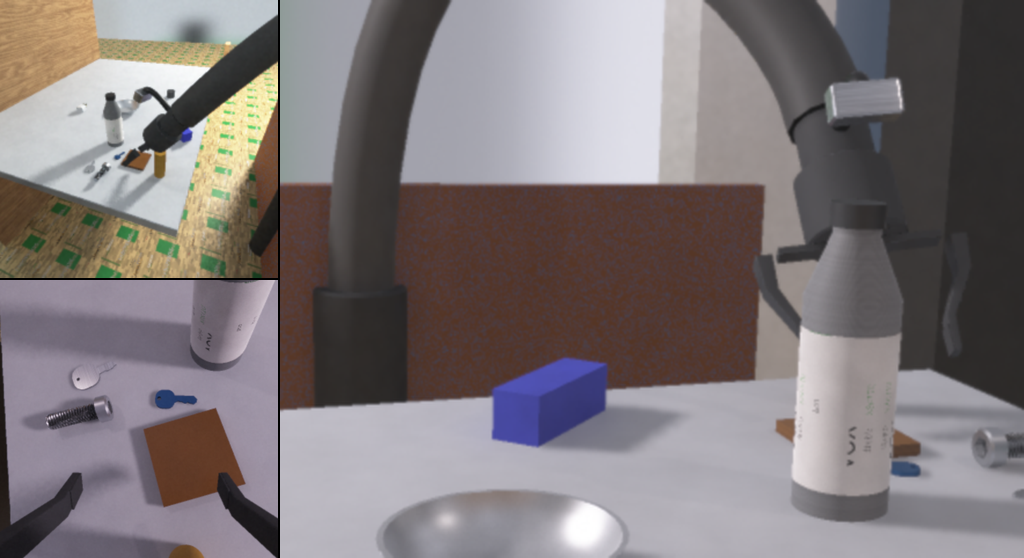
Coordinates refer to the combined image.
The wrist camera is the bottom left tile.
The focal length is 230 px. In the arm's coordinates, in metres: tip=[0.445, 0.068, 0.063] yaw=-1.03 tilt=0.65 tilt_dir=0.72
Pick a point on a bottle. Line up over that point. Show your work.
Bottle: at (232, 286)
Spot straight below the gripper: (157, 484)
Error right in the picture ≈ 0.055 m
Error up in the picture ≈ 0.108 m
Picture right, in the arm's axes = (cos(yaw), sin(yaw)) = (cos(-1.03), sin(-1.03)) = (0.515, -0.857)
Picture up, in the arm's axes = (-sin(yaw), cos(yaw)) = (0.857, 0.515)
Move = error right × picture right + error up × picture up = 0.055 × (0.515, -0.857) + 0.108 × (0.857, 0.515) = (0.121, 0.008) m
Goal = tip + move = (0.445, 0.068) + (0.121, 0.008) = (0.566, 0.076) m
Distance to move = √(0.121² + 0.008²) = 0.121 m
Lined up before the move (within 0.02 m)? 0.121 ≥ 0.02, so no
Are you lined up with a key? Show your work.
Key: at (172, 399)
Spot straight below the gripper: (157, 484)
Error right in the picture ≈ 0.015 m
Error up in the picture ≈ 0.079 m
Picture right, in the arm's axes = (cos(yaw), sin(yaw)) = (cos(-1.03), sin(-1.03)) = (0.515, -0.857)
Picture up, in the arm's axes = (-sin(yaw), cos(yaw)) = (0.857, 0.515)
Move = error right × picture right + error up × picture up = 0.015 × (0.515, -0.857) + 0.079 × (0.857, 0.515) = (0.075, 0.028) m
Goal = tip + move = (0.445, 0.068) + (0.075, 0.028) = (0.520, 0.096) m
Distance to move = √(0.075² + 0.028²) = 0.080 m
Lined up (within 0.02 m)? 0.080 ≥ 0.02, so no
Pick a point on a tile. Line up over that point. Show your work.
Tile: at (190, 457)
Spot straight below the gripper: (157, 484)
Error right in the picture ≈ 0.029 m
Error up in the picture ≈ 0.022 m
Picture right, in the arm's axes = (cos(yaw), sin(yaw)) = (cos(-1.03), sin(-1.03)) = (0.515, -0.857)
Picture up, in the arm's axes = (-sin(yaw), cos(yaw)) = (0.857, 0.515)
Move = error right × picture right + error up × picture up = 0.029 × (0.515, -0.857) + 0.022 × (0.857, 0.515) = (0.034, -0.014) m
Goal = tip + move = (0.445, 0.068) + (0.034, -0.014) = (0.479, 0.054) m
Distance to move = √(0.034² + (-0.014)²) = 0.037 m
Lined up before the move (within 0.02 m)? 0.037 ≥ 0.02, so no
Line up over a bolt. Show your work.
Bolt: at (82, 413)
Spot straight below the gripper: (157, 484)
Error right in the picture ≈ -0.068 m
Error up in the picture ≈ 0.062 m
Picture right, in the arm's axes = (cos(yaw), sin(yaw)) = (cos(-1.03), sin(-1.03)) = (0.515, -0.857)
Picture up, in the arm's axes = (-sin(yaw), cos(yaw)) = (0.857, 0.515)
Move = error right × picture right + error up × picture up = -0.068 × (0.515, -0.857) + 0.062 × (0.857, 0.515) = (0.018, 0.090) m
Goal = tip + move = (0.445, 0.068) + (0.018, 0.090) = (0.463, 0.158) m
Distance to move = √(0.018² + 0.090²) = 0.092 m
Lined up before the move (within 0.02 m)? 0.092 ≥ 0.02, so no
